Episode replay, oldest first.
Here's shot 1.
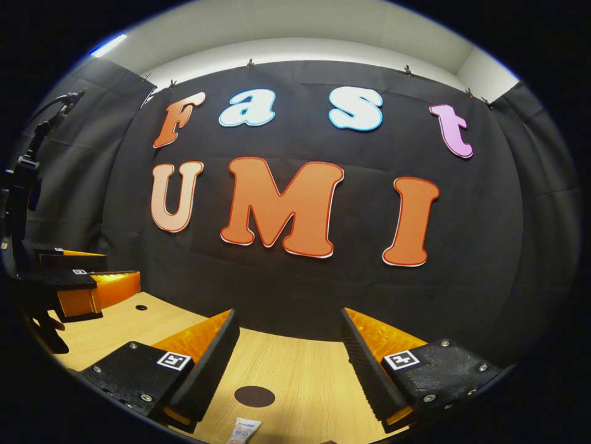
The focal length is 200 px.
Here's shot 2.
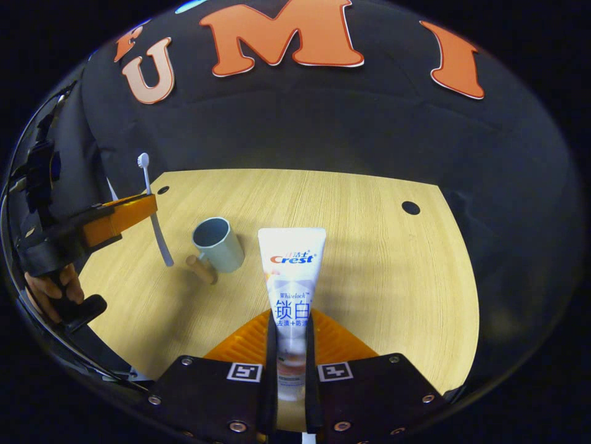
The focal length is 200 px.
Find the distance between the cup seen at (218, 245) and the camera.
11 inches
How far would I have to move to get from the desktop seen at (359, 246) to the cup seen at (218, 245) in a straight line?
10 inches
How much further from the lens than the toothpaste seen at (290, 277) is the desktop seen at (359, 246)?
10 inches
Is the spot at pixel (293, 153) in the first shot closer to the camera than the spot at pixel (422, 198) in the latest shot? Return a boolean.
false
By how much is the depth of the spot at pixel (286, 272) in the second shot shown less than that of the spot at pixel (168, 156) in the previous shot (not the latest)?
20 inches
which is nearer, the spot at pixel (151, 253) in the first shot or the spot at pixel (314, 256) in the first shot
the spot at pixel (314, 256) in the first shot
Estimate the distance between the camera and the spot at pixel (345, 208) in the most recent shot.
17 inches
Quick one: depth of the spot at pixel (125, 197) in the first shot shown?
25 inches
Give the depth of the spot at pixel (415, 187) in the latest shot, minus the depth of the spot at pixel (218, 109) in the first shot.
-6 inches
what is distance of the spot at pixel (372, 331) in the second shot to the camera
10 inches
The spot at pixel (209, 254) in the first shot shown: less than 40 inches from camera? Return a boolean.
true
